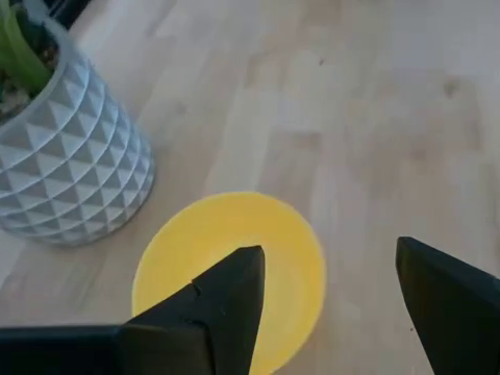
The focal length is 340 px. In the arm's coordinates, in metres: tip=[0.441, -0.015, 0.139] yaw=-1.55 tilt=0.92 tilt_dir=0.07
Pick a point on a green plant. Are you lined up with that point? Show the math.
Green plant: at (25, 65)
Going straight down, the gripper lands at: (326, 330)
Offset right in the image ≈ -0.162 m
Offset up in the image ≈ 0.117 m
Image right, in the arm's axes = (cos(yaw), sin(yaw)) = (cos(-1.55), sin(-1.55)) = (0.021, -1.000)
Image up, in the arm's axes = (-sin(yaw), cos(yaw)) = (1.000, 0.021)
Move = offset right × image right + offset up × image up = -0.162 × (0.021, -1.000) + 0.117 × (1.000, 0.021) = (0.114, 0.164) m
Target = tip + move = (0.441, -0.015) + (0.114, 0.164) = (0.555, 0.149) m
Distance to move = √(0.114² + 0.164²) = 0.200 m
Lined up (within 0.02 m)? 0.200 ≥ 0.02, so no
